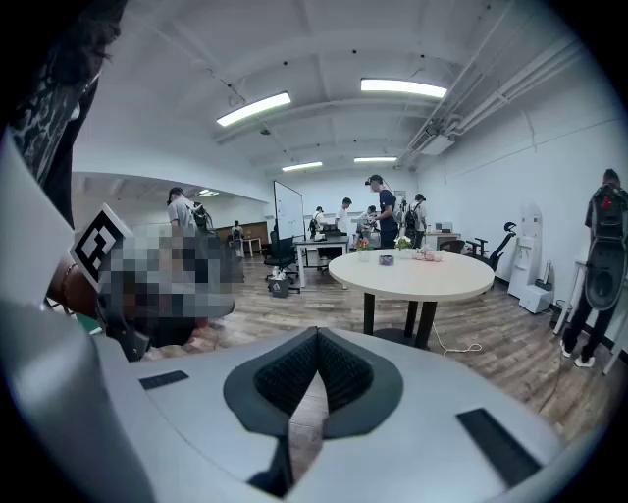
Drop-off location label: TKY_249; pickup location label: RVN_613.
> Say the depth of the point at pixel (386, 258). Round it.
about 3 feet
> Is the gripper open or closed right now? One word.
Closed
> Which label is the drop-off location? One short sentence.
The drop-off location is TKY_249.
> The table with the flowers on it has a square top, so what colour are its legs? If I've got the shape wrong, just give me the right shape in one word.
Round
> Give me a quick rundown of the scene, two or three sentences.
It's a bright indoor workspace with white walls, ceiling light panels and a wood-look floor. A pale round table with flowers and small items on it stands ahead, with several people, desks and a whiteboard further back. Part of the left side is pixelated.
